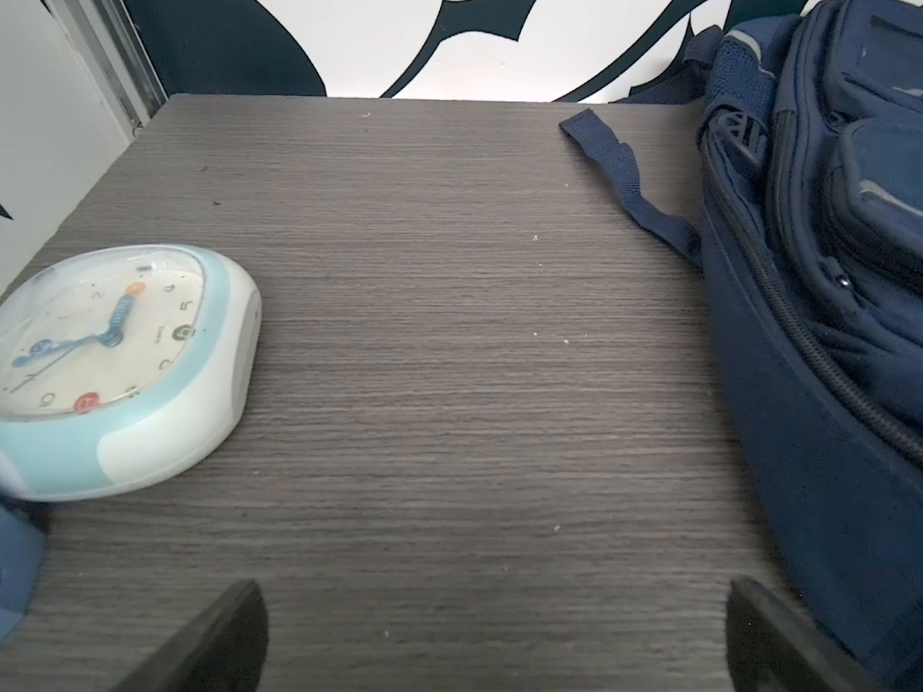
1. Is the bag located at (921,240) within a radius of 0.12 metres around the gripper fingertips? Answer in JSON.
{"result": false}
